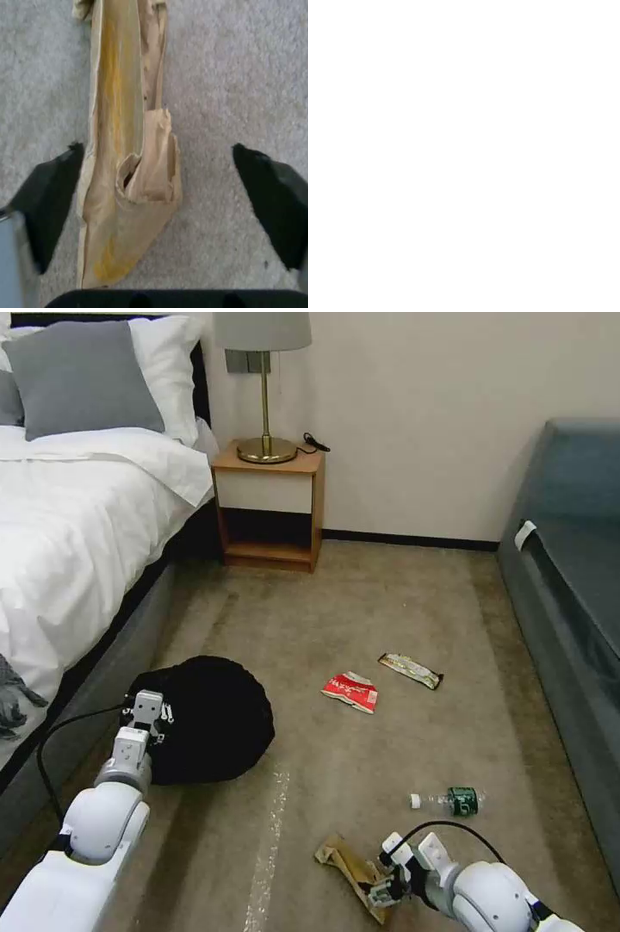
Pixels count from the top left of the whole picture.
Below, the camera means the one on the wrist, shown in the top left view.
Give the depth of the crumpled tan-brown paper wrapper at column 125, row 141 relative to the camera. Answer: Around 121 mm.
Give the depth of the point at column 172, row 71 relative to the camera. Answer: Around 173 mm.
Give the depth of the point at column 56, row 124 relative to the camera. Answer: Around 166 mm.
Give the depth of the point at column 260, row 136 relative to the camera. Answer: Around 170 mm.
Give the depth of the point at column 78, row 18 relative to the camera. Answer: Around 173 mm.
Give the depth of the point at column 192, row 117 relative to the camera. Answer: Around 170 mm.
